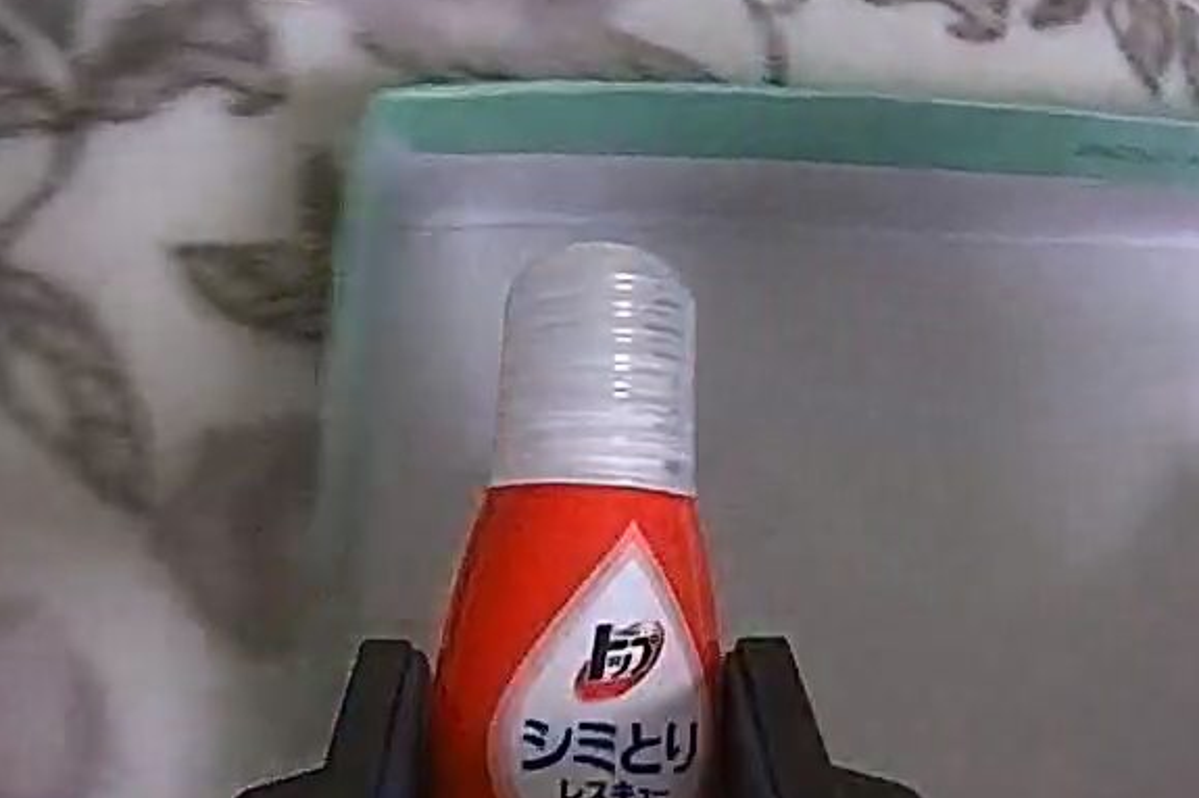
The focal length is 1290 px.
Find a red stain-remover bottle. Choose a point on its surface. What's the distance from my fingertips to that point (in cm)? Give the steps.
Where the fingertips would meet: at (558, 684), depth ≈ 13.1 cm
Red stain-remover bottle: at (570, 776), depth ≈ 10.6 cm
Forward = object depth − fingertip depth = 10.6 − 13.1 = -2.5 cm
Right of the fingertips ≈ 0.1 cm
Down from the fingertips ≈ 0.2 cm
Distance = √(forward² + right² + down²) = √((-2.5)² + 0.1² + 0.2²) = 2.5 cm
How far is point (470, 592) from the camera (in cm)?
11.5
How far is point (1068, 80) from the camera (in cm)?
20.9
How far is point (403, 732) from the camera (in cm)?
10.7
